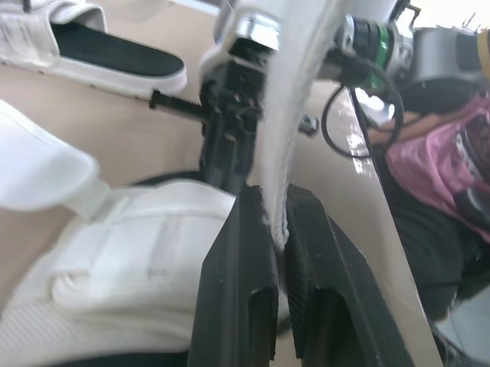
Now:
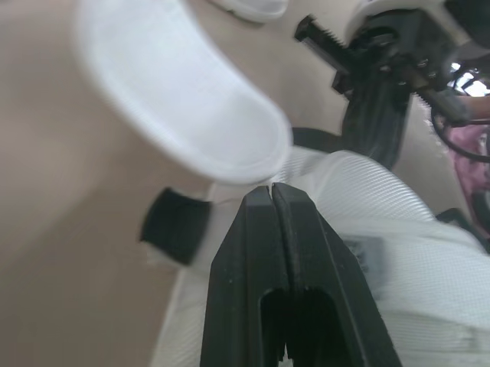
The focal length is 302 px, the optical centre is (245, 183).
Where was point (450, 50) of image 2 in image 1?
[263, 80]
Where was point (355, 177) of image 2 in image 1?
[160, 195]
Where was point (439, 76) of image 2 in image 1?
[258, 101]
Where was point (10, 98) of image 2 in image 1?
out of view
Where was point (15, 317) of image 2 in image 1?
out of view
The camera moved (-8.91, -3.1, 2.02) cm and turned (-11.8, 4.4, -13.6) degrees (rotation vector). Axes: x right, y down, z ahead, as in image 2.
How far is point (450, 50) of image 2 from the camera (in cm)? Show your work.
Same point in image 1: (263, 80)
Lens distortion: small
With the camera's turn undone = (263, 80) rotated by (11.8, -4.4, 13.6) degrees = (274, 11)
Parallax in x = 274 - 450 = -176 px
Pixels from centre = 274 - 245 = 29 px
Depth = (focal length * move right - pixels from centre * move ahead) / parallax = (302 * (-8.91) - 29 * 2.02) / (-176) = (-2690.82 - 58.58) / (-176) = -2749.4 / (-176) = 15.6 cm
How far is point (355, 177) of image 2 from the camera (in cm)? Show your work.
Same point in image 1: (160, 195)
Lens distortion: small
With the camera's turn undone = (160, 195) rotated by (11.8, -4.4, 13.6) degrees = (140, 108)
Parallax in x = 140 - 355 = -215 px
Pixels from centre = 140 - 245 = -105 px
Depth = (focal length * move right - pixels from centre * move ahead) / parallax = (302 * (-8.91) - (-105) * 2.02) / (-215) = (-2690.82 - (-212.1)) / (-215) = -2478.72 / (-215) = 11.5 cm
